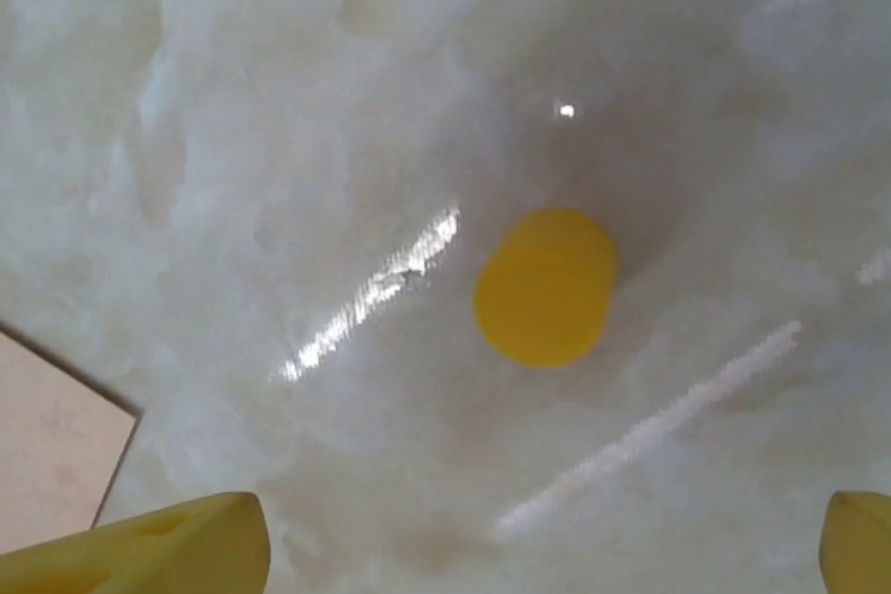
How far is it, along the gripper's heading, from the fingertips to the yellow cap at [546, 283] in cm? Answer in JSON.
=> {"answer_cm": 4.0}
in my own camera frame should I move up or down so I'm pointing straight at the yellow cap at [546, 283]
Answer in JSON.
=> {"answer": "up"}
